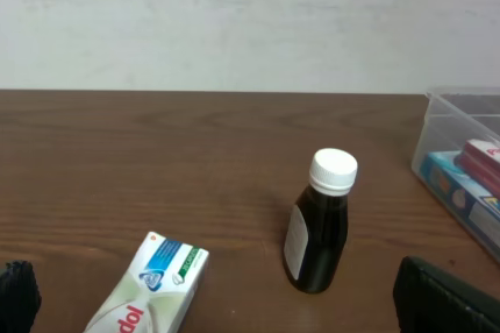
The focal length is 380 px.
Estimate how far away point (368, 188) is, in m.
0.42
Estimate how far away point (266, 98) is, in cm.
61.3
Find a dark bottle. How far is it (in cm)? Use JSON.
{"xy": [316, 231], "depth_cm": 26.6}
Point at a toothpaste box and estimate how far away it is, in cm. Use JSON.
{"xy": [136, 321], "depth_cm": 23.4}
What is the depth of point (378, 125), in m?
0.55
